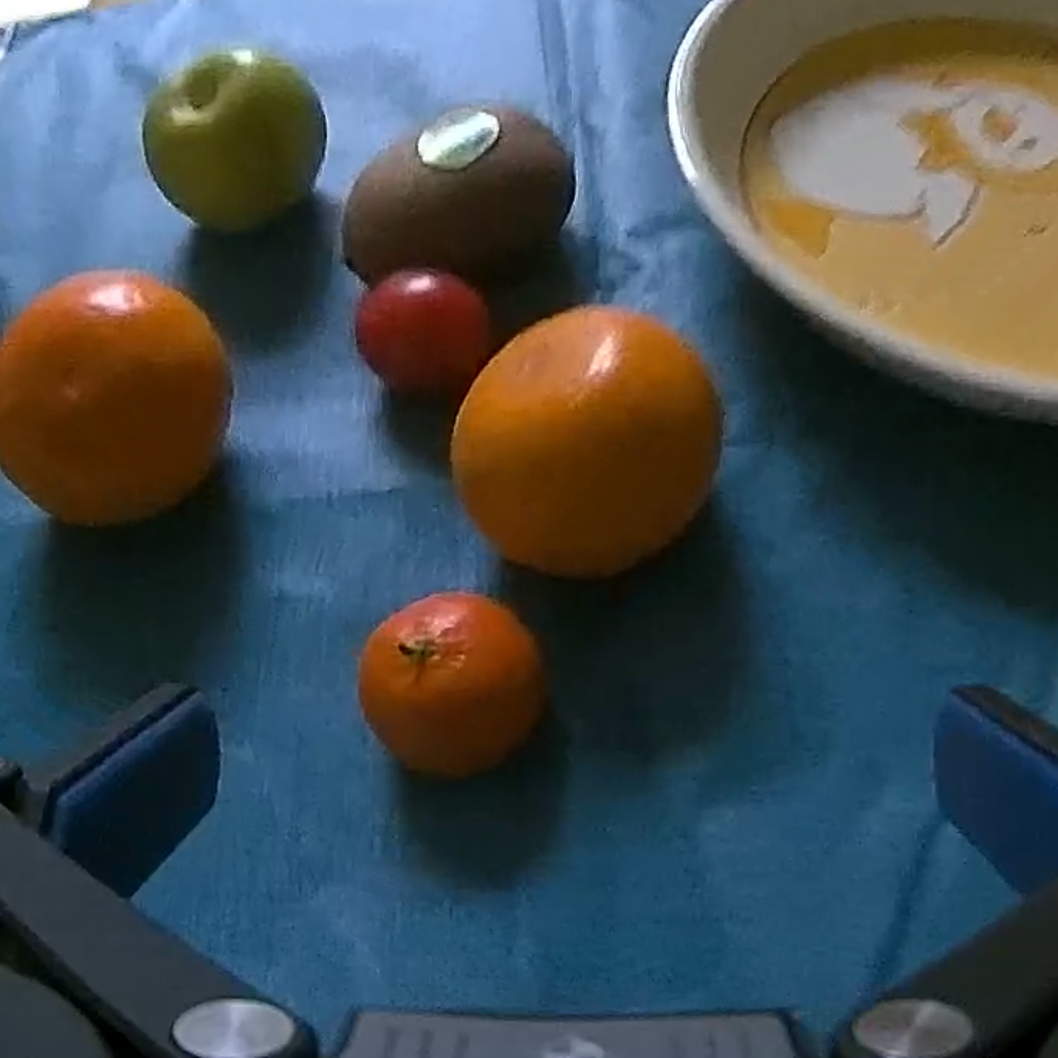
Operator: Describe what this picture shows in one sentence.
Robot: A gripper is held over a blue cloth with several pieces of round produce and a decorated bowl on it.
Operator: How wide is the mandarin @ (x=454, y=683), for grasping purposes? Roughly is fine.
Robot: Around 4 cm.
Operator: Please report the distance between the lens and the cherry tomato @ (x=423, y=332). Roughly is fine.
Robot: Around 28 cm.
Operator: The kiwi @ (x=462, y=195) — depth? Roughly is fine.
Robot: Around 29 cm.
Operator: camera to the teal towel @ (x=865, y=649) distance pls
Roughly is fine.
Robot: Around 24 cm.
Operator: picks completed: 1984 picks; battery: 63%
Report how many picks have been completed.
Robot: 1984 picks have been completed.
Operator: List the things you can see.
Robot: I can see a green fruit, a brown kiwi with a sticker, a small red round item, three orange citrus fruits, a bowl, a blue cloth and a gripper.
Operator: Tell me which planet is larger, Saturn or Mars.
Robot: Saturn is larger than Mars.
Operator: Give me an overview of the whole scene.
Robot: Assorted fruit is spread out on a blue cloth, with a pale-rimmed bowl at the upper right that has a yellow inside and a white animal design. The two jaws of a gripper, with blue pads, reach in from the bottom corners. Light catches the tops of the fruit and soft shadows fall below them.
